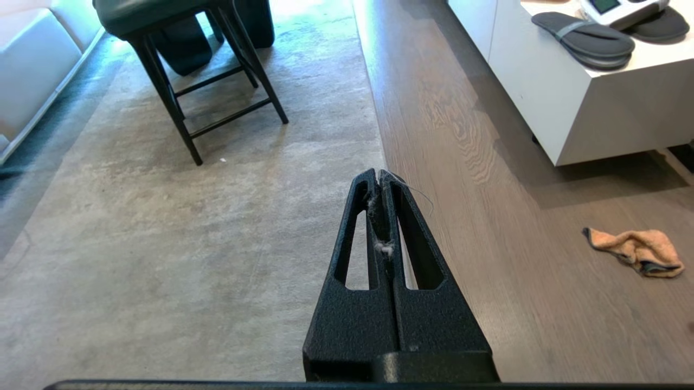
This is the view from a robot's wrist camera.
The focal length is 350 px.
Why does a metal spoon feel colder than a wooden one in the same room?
Metal conducts heat away from your hand faster than wood does.
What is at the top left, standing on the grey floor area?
It is a dark stool with thin black legs.
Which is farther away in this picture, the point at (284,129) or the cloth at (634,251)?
The point at (284,129)
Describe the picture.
A black gripper points out over a floor that is part grey and part wood, with a dark stool at the upper left, a white cabinet holding dark slippers at the upper right, and an orange cloth on the wood.
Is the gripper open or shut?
Shut, fingertips together
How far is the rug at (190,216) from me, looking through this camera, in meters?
1.28 metres
